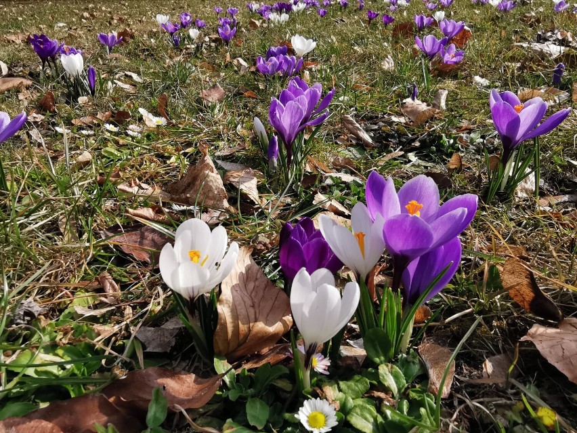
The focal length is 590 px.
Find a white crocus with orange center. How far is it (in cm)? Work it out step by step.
Location: (197, 259)
Edges: (171, 289), (223, 227)
Size in pixels = √((223 - 171)² + (289 - 227)²) = 81 px
Physical size ≈ 4.6 cm
Distance = focal length · physical size / size in pixels = 590 · 4.6 / 81 = 33.5 cm
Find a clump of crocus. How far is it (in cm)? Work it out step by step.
Location: (298, 114)
Edges: (287, 181), (307, 85)
Size in pixels = √((307 - 287)² + (181 - 85)²) = 98 px
Physical size ≈ 8.9 cm
Distance = focal length · physical size / size in pixels = 590 · 8.9 / 98 = 53.6 cm
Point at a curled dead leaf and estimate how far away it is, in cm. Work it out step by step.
Location: (249, 310)
Edges: (245, 354), (250, 248)
Size in pixels = √((250 - 245)² + (354 - 248)²) = 106 px
Physical size ≈ 6.7 cm
Distance = focal length · physical size / size in pixels = 590 · 6.7 / 106 = 37.3 cm
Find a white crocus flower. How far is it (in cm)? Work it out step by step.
Location: (321, 307)
Edges: (308, 367), (327, 269)
Size in pixels = √((327 - 308)² + (367 - 269)²) = 100 px
Physical size ≈ 5.3 cm
Distance = focal length · physical size / size in pixels = 590 · 5.3 / 100 = 31.3 cm
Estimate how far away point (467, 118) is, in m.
0.719
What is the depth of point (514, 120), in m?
0.477
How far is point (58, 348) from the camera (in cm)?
37.8
